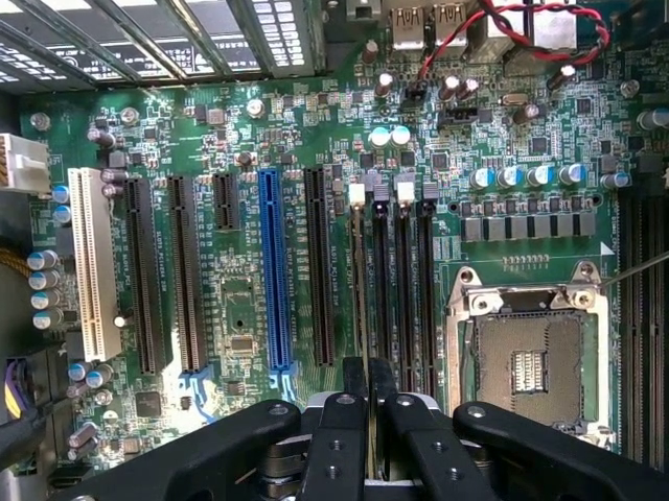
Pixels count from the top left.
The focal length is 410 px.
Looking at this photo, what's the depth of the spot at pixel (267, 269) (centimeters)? 18.6 cm
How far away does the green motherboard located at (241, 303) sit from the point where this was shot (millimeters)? 196 mm
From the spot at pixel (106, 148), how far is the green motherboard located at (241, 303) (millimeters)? 96 mm
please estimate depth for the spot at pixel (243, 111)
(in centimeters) 19.0 cm
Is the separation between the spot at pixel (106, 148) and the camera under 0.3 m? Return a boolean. true
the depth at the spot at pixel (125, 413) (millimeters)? 199 mm
